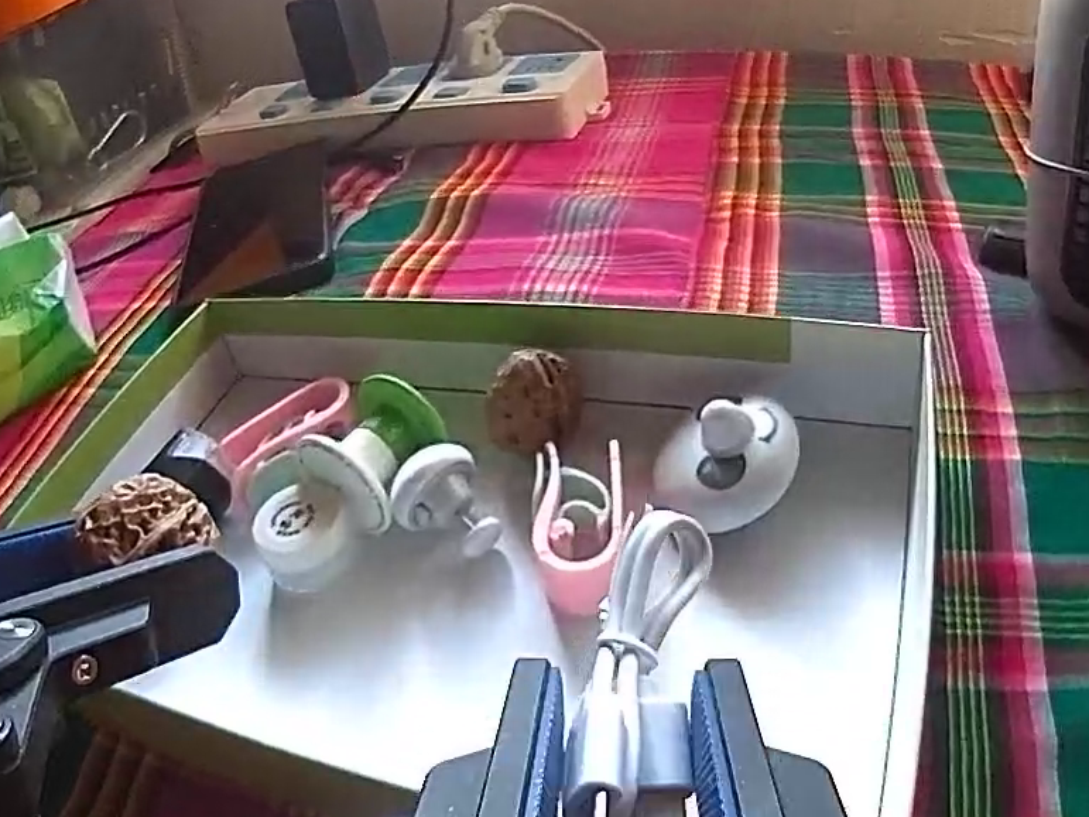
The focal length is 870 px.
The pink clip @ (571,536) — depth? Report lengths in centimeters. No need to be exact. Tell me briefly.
21 cm from the camera.

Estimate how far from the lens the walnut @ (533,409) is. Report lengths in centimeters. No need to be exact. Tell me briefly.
Somewhere near 23 cm.

